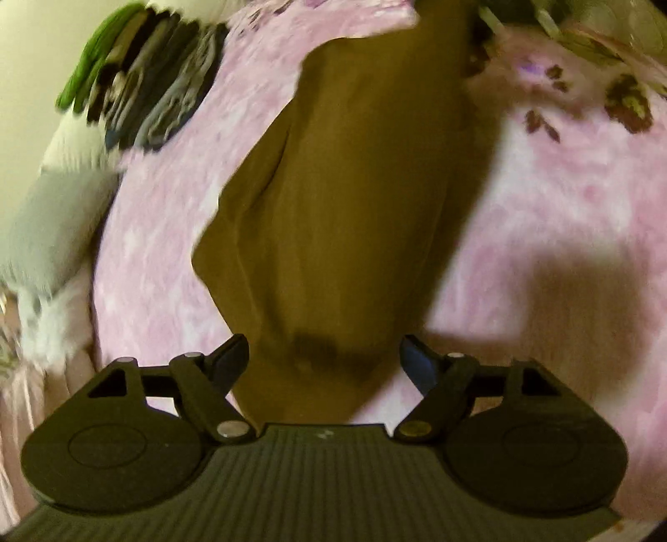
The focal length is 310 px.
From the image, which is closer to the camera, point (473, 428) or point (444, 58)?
point (473, 428)

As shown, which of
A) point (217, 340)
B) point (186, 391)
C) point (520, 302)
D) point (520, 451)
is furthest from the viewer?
point (217, 340)

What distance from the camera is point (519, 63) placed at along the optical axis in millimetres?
175

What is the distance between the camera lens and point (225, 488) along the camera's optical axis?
4.3 cm

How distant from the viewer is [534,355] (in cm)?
14.1

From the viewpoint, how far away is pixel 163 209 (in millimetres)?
480

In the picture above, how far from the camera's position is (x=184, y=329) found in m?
0.34

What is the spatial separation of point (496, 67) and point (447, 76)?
3.05 inches

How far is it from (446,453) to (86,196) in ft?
3.10

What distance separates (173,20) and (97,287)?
0.69m

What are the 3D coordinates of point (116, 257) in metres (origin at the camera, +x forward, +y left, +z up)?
(0.583, 0.472, 0.017)

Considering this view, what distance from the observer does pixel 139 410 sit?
60 mm

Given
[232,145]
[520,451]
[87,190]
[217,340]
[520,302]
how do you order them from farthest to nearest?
[87,190]
[232,145]
[217,340]
[520,302]
[520,451]

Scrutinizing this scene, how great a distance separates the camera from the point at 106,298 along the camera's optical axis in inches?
22.49

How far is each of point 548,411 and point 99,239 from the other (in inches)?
38.48

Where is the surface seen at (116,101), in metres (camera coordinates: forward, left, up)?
(0.461, 0.430, 0.335)

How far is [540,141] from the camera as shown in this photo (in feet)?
0.52

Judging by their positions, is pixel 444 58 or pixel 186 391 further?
pixel 444 58

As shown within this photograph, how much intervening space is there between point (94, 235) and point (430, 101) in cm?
90.4

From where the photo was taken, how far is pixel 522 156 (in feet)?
0.54

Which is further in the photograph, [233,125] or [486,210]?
[233,125]

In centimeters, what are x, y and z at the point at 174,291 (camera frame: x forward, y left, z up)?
(38.2, 20.6, -3.5)

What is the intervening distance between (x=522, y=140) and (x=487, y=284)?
4.06 inches
